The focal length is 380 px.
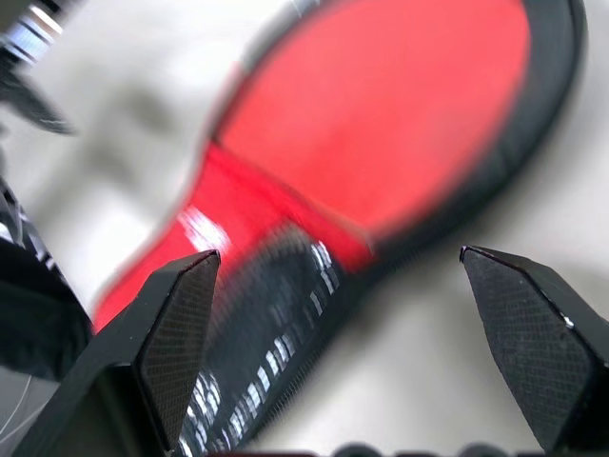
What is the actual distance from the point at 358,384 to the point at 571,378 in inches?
3.13

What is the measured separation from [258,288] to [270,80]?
125mm

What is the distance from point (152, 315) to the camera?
6.5 cm

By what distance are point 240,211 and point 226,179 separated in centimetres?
2.4

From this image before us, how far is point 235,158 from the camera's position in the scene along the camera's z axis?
19.2cm

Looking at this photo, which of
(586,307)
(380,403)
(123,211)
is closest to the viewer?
(586,307)

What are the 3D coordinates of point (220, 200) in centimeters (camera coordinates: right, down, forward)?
(-3.8, -1.2, 17.9)

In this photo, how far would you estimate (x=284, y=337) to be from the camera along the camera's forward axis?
13.5cm

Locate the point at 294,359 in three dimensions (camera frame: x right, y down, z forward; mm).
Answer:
(-2, 47, 131)

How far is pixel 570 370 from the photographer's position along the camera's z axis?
0.203 feet

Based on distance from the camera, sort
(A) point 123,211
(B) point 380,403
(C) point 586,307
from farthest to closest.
(A) point 123,211
(B) point 380,403
(C) point 586,307

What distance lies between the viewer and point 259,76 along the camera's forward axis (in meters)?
0.218

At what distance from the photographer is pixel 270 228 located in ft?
0.510

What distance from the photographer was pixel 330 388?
5.35 inches

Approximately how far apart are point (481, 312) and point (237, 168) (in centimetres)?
13.0

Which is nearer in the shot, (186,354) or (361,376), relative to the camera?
(186,354)

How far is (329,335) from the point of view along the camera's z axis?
0.131 meters

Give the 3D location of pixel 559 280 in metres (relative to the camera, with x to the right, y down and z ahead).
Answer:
(0.052, 0.011, 0.074)

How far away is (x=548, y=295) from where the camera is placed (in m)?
0.069

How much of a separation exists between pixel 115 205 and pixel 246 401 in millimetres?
193

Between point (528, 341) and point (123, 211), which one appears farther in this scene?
point (123, 211)

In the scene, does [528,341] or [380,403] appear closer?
[528,341]

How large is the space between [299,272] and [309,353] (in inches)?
1.14
